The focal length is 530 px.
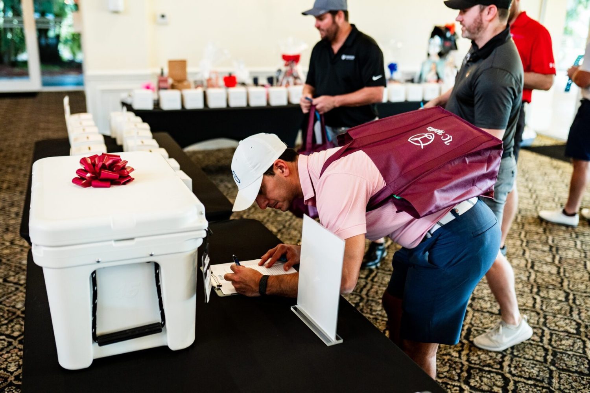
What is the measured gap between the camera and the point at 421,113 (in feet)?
4.79

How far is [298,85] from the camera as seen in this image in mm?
4562

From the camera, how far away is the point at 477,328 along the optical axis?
94.3 inches

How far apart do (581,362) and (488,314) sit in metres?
0.46

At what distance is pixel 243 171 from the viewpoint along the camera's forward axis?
141cm

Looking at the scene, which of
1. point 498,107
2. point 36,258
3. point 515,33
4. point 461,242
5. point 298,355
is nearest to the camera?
point 36,258

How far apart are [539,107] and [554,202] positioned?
9.93 feet

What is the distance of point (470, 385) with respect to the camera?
201 centimetres

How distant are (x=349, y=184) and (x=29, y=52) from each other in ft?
30.6

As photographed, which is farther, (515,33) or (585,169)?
(585,169)

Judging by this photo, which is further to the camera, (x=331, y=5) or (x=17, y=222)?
(x=17, y=222)

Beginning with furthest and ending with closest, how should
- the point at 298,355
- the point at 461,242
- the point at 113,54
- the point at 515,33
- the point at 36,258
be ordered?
the point at 113,54 > the point at 515,33 > the point at 461,242 > the point at 298,355 > the point at 36,258

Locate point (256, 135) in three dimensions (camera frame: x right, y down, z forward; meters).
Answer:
(-0.11, -0.17, 1.44)

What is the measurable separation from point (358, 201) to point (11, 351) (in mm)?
1732

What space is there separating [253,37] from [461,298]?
15.0 ft

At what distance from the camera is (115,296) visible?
106 centimetres

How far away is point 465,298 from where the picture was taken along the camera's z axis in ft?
4.97

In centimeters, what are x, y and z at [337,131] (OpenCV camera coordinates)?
(25, -39, 312)

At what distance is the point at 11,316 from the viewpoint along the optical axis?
2430 millimetres

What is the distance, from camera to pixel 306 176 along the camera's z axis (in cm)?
140

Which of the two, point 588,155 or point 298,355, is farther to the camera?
point 588,155

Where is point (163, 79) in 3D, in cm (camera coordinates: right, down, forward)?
(-102, -90, 407)

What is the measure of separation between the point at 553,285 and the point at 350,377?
2.19 m
